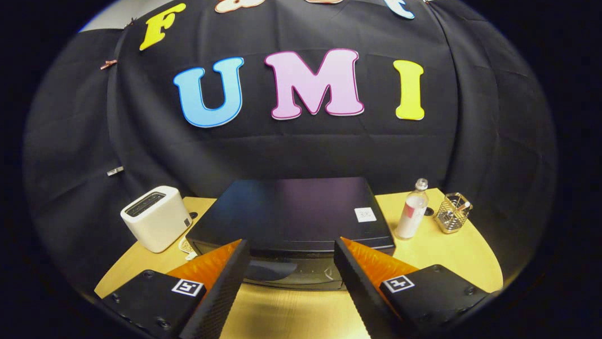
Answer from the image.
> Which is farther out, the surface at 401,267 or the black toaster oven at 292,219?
The black toaster oven at 292,219 is more distant.
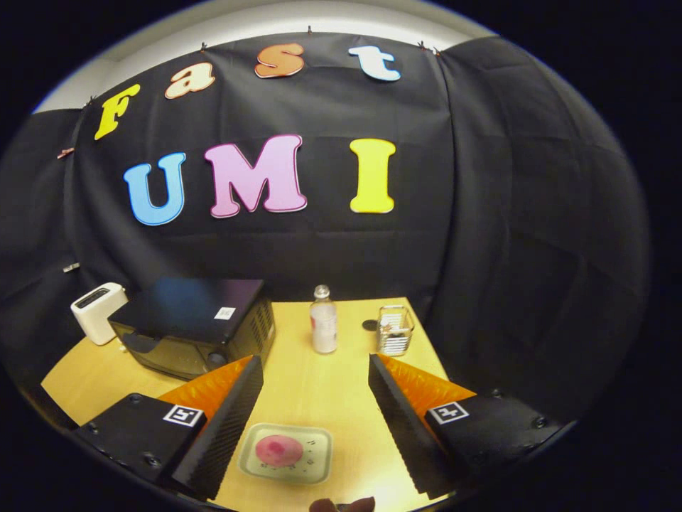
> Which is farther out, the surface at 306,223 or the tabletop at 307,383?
The surface at 306,223 is more distant.
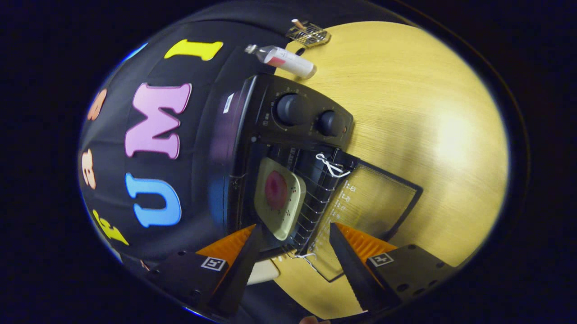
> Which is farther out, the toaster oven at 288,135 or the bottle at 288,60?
The bottle is more distant.
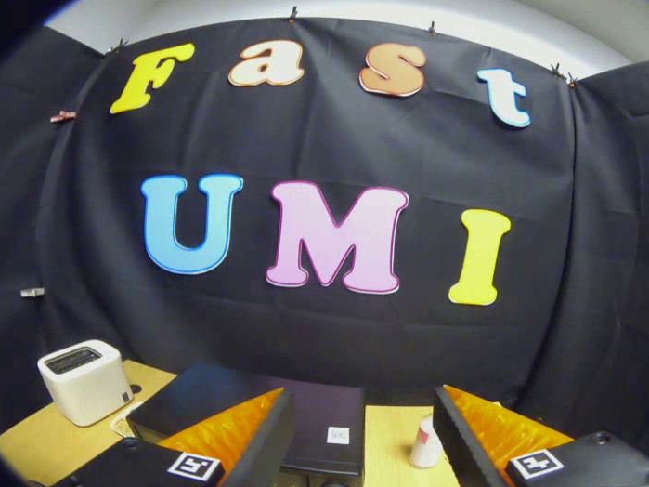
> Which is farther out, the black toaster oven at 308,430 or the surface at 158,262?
The surface at 158,262 is more distant.
